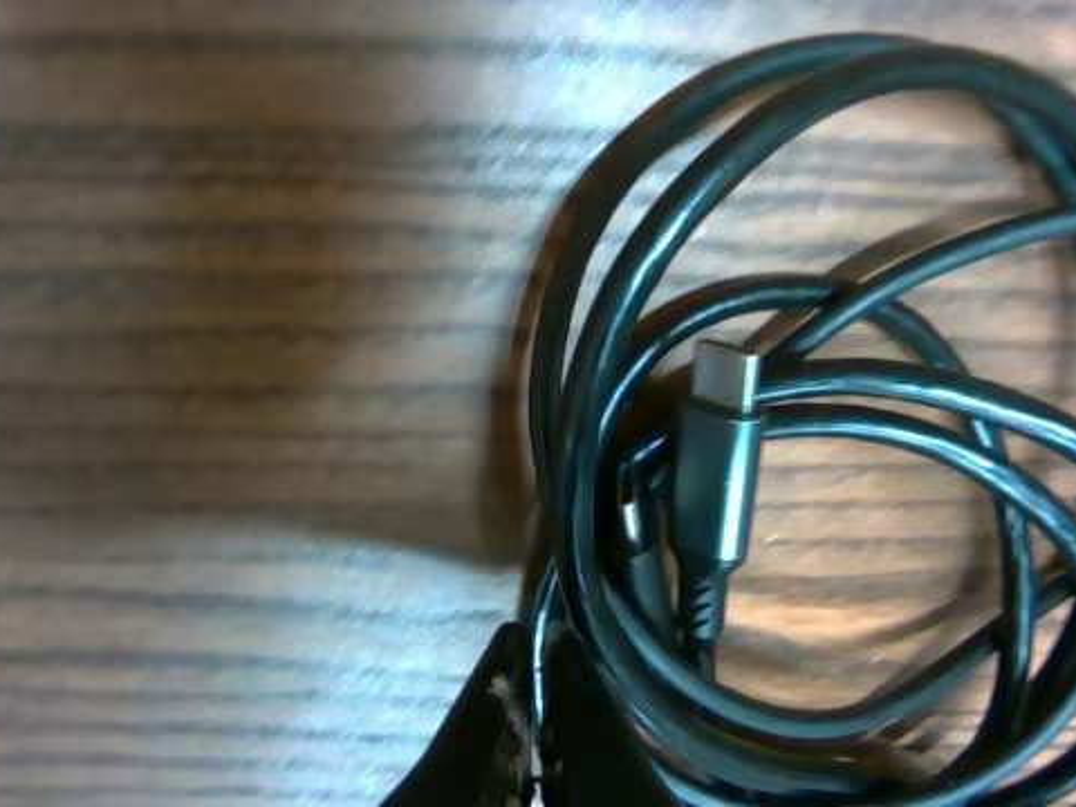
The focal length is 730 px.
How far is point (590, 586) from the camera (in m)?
0.10
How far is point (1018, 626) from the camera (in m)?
0.12
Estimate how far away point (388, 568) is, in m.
0.10
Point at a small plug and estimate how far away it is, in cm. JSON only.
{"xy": [720, 429], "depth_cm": 9.3}
